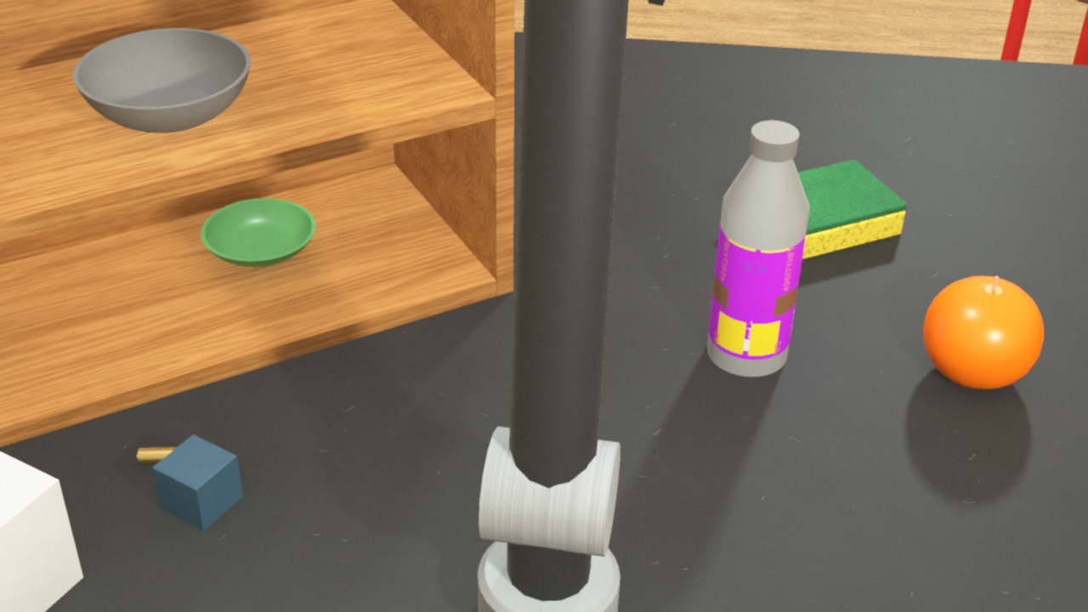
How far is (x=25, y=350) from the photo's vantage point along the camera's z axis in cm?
98.4

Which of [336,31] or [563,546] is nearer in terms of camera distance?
[563,546]

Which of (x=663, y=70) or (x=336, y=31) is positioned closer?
(x=336, y=31)

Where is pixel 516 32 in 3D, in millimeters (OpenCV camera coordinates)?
(-27, -266, 1411)

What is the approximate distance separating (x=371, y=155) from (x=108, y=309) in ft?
0.840

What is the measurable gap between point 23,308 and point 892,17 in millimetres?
2576

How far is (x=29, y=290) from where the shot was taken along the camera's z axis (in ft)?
3.408

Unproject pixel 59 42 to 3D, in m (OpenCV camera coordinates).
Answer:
(-0.332, -0.181, 0.994)

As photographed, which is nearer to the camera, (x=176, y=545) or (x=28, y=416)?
(x=176, y=545)

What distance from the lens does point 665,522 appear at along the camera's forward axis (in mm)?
883

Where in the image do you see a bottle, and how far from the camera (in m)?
[759, 257], 0.936 m

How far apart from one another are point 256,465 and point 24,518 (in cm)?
17.1

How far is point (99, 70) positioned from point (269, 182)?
0.704 feet

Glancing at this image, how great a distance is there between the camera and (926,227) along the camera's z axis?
45.20 inches

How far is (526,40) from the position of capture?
638 millimetres

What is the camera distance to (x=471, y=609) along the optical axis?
82.5cm

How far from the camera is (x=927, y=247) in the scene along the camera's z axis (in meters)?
1.125

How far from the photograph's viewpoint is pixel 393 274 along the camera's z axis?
106.2 centimetres
